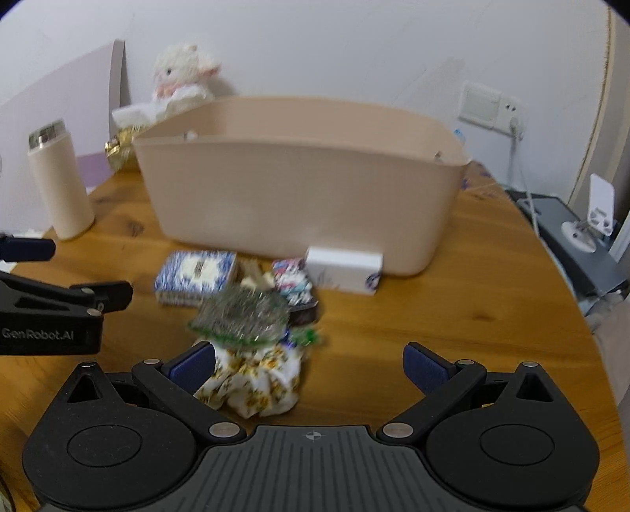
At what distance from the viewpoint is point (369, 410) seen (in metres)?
0.171

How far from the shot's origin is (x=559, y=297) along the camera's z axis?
9.81 inches

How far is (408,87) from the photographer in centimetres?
48.6

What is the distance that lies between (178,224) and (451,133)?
0.279m

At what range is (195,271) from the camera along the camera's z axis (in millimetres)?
224

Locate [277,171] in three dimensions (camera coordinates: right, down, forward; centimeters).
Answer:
(-2.4, -7.2, 19.2)

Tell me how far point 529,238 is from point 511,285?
139 millimetres

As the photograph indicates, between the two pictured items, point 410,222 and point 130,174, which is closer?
point 410,222

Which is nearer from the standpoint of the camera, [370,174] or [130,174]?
[370,174]

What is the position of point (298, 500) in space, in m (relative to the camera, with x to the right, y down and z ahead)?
(-0.002, 0.037, 0.039)

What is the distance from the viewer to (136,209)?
1.122 ft

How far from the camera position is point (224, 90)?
537mm

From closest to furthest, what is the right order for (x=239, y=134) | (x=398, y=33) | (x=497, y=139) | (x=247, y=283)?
(x=247, y=283) < (x=239, y=134) < (x=398, y=33) < (x=497, y=139)

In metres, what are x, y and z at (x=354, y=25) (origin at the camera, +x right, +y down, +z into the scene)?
(0.081, -0.488, 0.412)

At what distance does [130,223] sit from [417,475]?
1.268 ft

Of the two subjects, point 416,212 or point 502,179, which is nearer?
point 416,212

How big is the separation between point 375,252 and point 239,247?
0.118 metres

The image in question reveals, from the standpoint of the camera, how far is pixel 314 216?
0.215m

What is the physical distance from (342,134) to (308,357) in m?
0.283

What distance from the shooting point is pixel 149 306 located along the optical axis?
0.224m

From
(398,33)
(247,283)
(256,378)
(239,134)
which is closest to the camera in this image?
(256,378)

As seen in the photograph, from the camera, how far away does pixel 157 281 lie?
216 mm

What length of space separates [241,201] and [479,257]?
0.255 meters
